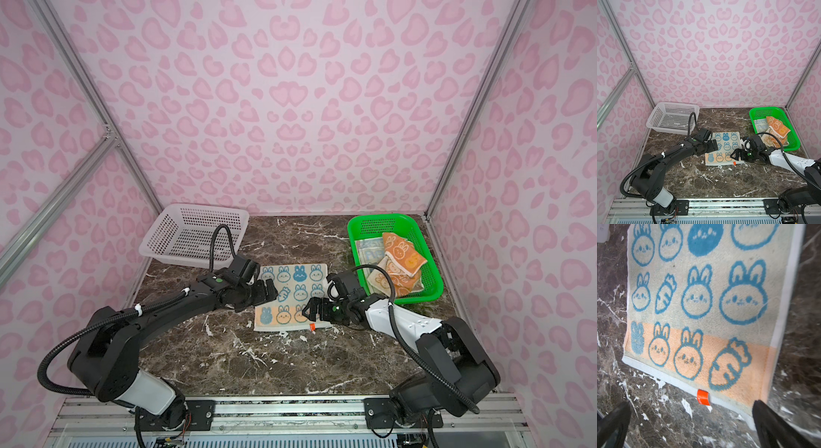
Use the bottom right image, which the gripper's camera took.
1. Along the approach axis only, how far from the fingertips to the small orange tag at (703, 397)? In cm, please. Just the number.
5.6
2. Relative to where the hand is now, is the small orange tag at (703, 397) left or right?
right
